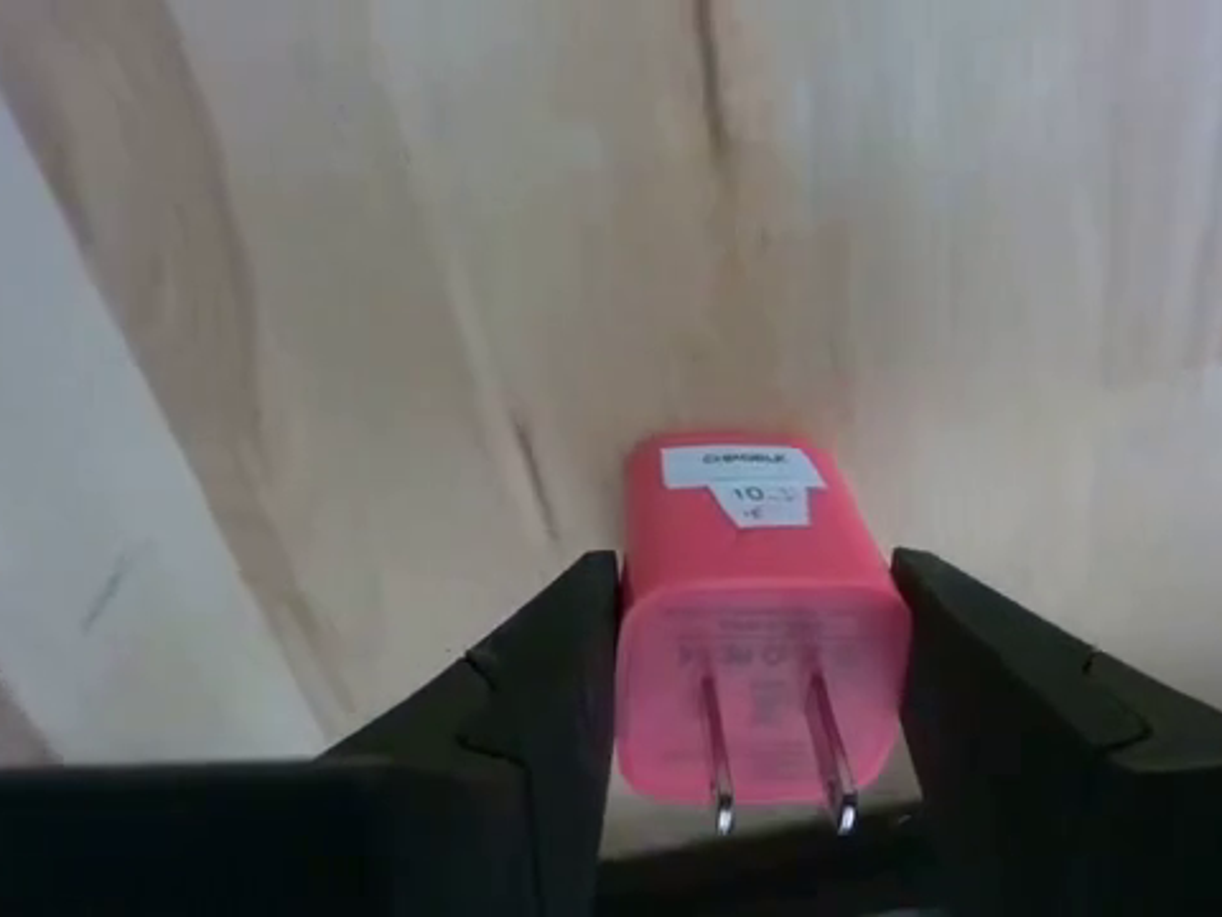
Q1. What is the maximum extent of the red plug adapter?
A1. Approximately 2 inches.

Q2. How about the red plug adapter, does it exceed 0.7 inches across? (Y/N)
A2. Y.

